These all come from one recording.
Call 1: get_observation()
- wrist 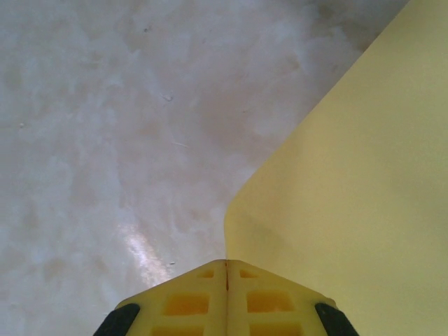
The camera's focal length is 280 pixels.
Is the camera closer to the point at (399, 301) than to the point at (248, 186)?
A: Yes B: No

A

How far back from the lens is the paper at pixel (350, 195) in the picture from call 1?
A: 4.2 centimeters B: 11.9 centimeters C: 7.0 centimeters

B

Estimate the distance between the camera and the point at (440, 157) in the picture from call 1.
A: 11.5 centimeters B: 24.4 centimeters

A

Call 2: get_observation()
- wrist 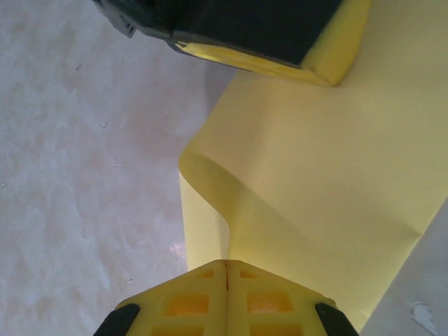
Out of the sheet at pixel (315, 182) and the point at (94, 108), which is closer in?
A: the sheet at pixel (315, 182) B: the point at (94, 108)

A

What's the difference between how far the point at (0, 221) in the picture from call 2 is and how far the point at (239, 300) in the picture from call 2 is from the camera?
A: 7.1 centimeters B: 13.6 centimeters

B

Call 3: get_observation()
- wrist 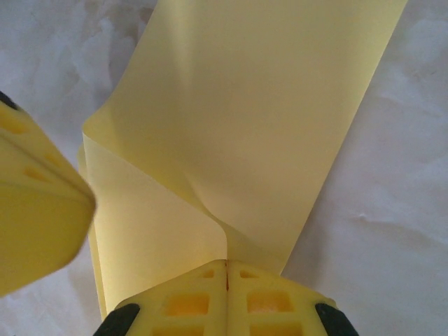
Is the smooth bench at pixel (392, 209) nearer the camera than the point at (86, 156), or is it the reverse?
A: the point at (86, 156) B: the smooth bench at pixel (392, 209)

B

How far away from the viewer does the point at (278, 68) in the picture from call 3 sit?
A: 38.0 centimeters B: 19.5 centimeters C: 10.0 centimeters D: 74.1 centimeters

C

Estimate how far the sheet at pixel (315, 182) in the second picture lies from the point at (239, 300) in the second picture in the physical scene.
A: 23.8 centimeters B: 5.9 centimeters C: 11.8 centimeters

B

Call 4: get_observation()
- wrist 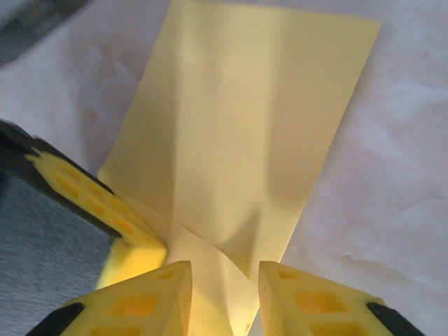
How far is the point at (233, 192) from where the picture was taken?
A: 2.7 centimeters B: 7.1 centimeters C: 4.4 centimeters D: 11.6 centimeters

D

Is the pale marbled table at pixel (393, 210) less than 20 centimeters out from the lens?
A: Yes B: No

A

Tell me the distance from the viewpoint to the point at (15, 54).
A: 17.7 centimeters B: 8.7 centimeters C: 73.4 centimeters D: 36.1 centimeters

A

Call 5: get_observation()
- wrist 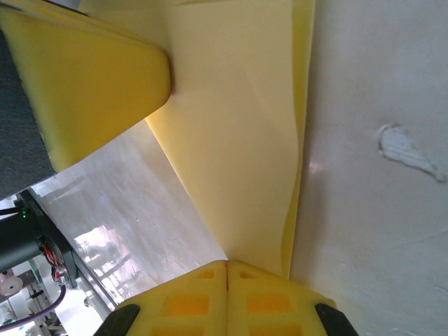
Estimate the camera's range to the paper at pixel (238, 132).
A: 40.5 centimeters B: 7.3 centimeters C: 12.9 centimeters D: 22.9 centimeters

B

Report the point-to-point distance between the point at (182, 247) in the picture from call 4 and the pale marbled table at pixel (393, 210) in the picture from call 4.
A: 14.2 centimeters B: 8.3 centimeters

B

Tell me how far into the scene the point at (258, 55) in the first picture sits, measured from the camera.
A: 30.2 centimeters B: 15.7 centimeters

B

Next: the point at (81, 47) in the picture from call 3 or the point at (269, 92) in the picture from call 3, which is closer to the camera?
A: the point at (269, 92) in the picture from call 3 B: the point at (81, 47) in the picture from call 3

A

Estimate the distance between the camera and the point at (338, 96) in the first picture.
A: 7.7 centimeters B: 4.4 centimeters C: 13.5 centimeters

C

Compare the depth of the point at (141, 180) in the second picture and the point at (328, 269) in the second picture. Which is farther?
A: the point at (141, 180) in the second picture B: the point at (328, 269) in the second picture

A

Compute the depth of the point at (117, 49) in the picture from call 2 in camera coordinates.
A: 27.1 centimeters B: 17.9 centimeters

B

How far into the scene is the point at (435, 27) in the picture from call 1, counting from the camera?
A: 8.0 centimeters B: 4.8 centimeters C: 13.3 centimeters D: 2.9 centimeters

C

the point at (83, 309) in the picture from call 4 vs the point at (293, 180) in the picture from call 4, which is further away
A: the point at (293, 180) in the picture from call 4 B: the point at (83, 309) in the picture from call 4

A

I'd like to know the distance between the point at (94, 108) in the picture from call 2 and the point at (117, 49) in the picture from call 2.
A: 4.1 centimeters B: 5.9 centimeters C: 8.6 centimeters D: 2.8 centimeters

A

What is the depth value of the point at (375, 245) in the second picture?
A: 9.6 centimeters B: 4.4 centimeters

A

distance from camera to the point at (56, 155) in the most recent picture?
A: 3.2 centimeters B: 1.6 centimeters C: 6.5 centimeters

C

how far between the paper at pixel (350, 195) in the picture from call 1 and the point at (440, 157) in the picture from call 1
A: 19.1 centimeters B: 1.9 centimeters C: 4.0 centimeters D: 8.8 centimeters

C

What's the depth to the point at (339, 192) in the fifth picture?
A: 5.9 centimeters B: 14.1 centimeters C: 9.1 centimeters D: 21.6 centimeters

A

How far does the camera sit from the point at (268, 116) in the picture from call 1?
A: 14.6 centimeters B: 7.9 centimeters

A

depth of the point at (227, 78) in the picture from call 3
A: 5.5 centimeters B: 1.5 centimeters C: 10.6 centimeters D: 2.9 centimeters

C

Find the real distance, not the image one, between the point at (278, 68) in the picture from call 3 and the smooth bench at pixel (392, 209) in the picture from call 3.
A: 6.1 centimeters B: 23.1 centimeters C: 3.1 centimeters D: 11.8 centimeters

A

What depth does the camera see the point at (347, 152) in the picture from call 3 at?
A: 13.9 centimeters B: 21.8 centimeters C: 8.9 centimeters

C

